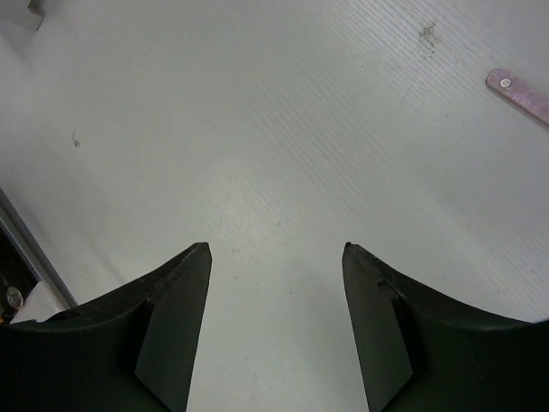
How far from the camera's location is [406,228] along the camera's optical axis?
0.264m

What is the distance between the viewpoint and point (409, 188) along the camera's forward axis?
0.260 metres

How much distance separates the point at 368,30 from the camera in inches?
10.17

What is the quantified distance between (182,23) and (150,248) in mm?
216

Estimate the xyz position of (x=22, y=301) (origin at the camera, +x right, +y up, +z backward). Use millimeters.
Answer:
(-315, -119, -440)

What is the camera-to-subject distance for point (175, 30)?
32.1 centimetres

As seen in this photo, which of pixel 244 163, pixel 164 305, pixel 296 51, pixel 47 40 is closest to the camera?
pixel 164 305

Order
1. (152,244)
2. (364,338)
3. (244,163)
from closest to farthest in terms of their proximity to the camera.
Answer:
(364,338) → (244,163) → (152,244)

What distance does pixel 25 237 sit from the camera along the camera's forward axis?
0.436 metres

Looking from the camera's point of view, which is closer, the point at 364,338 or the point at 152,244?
the point at 364,338

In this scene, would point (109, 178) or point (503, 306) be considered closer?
point (503, 306)

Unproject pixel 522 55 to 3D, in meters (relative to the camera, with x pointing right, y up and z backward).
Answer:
(0.160, 0.097, -0.224)

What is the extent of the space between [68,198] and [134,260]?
0.365ft

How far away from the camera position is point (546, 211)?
0.753 ft

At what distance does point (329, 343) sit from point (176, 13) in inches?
12.68

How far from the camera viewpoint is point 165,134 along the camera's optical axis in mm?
338

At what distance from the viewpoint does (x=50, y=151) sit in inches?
15.83

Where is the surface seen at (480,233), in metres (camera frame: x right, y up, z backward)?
(0.143, -0.019, -0.246)

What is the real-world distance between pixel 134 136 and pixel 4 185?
222 millimetres

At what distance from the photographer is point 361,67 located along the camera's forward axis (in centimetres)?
26.3

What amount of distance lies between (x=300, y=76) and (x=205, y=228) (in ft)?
0.523

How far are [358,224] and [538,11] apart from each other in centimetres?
18.0

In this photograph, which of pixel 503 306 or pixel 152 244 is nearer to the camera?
pixel 503 306
